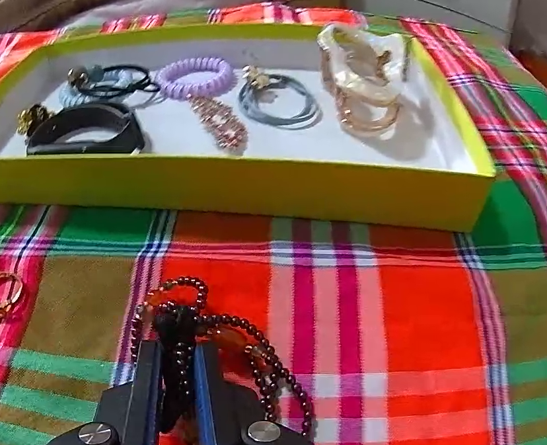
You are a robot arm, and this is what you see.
- the surface at (374, 105) z-depth: 19 centimeters.
- which farther the surface at (438, 412) vs the surface at (122, 404): The surface at (438, 412).
- camera range to the surface at (322, 338): 14 centimeters.
- the surface at (378, 383) or the surface at (128, 251) farther away: The surface at (128, 251).
- sensor-to-surface at (28, 114) distance: 21 centimeters.
